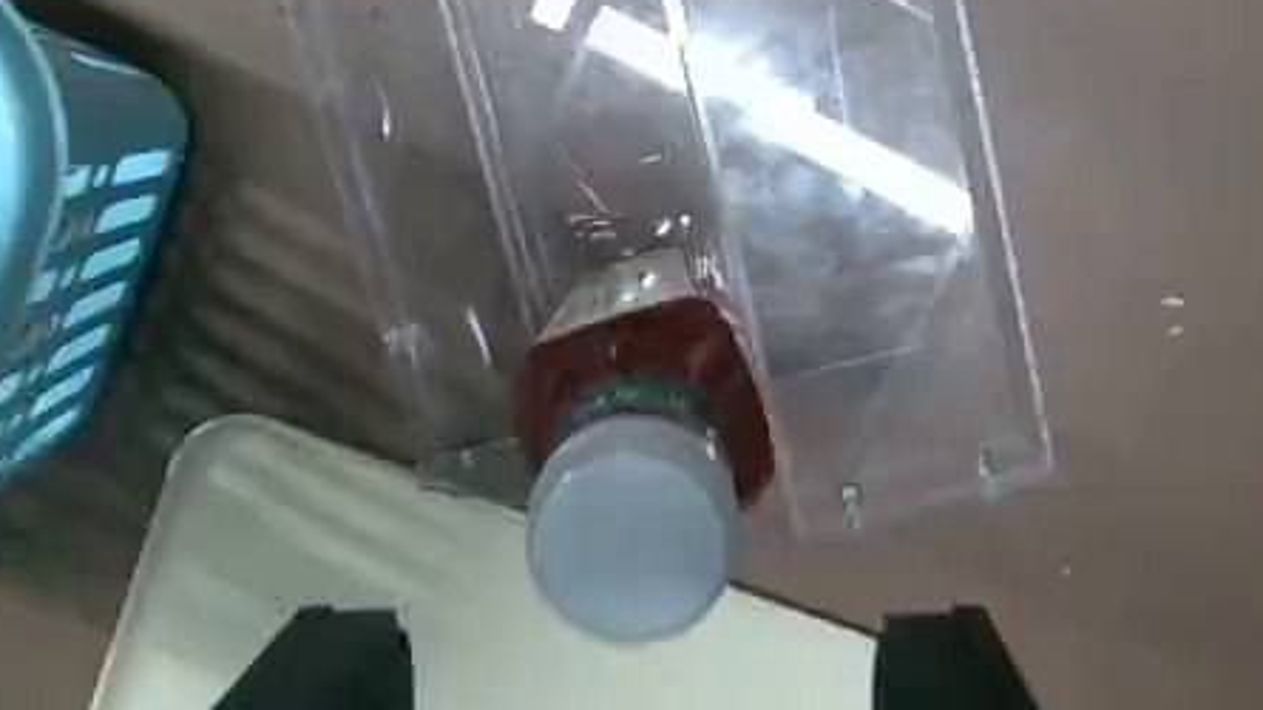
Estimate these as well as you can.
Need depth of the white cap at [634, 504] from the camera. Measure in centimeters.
Roughly 20.1 centimeters from the viewpoint.

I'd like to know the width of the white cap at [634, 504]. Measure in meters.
Something like 0.037 meters.

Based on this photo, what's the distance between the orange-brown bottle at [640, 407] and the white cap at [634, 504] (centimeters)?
~3.0 centimeters

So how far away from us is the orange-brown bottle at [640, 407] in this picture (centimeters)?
Looks like 22.7 centimeters.

